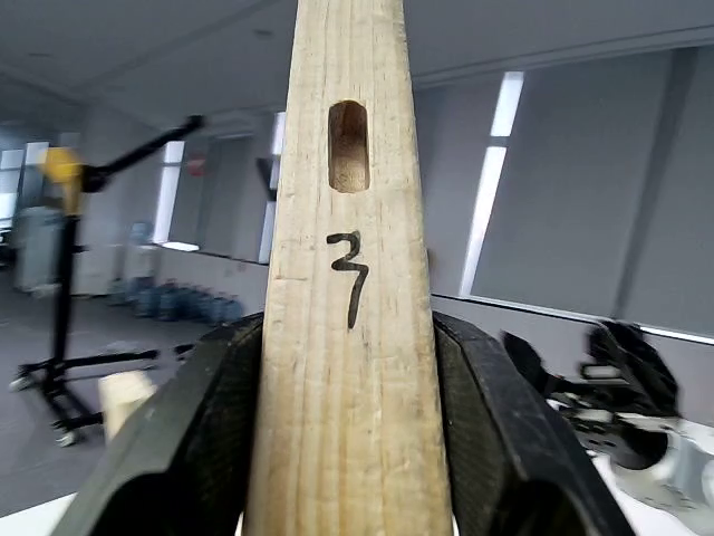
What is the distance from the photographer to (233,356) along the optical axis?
67 millimetres

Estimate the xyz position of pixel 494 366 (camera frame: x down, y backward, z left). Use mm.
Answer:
(14, -65, -27)

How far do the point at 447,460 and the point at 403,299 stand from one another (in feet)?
0.12

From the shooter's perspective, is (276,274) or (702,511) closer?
(276,274)

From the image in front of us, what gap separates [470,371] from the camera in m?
0.07

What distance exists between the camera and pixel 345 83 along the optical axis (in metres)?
0.10

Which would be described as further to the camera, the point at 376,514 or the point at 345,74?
the point at 345,74

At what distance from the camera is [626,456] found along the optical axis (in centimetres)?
29.0

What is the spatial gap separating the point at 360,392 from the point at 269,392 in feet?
0.06

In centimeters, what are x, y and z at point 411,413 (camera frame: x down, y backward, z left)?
(2.5, -7.1, -1.1)

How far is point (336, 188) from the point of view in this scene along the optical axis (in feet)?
0.31

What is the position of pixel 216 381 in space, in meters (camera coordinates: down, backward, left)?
(0.016, -0.061, 0.025)

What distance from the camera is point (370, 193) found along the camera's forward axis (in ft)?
0.29

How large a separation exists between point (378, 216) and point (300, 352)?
0.130 feet

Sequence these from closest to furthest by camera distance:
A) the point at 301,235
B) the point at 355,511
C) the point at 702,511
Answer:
the point at 355,511
the point at 301,235
the point at 702,511

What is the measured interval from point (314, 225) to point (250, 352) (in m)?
0.04

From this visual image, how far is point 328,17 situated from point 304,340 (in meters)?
0.11

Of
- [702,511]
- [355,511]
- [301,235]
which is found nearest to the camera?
[355,511]

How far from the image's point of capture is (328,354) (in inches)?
2.95

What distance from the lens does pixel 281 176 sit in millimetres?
92

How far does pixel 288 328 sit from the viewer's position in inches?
3.04

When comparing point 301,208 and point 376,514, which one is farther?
point 301,208
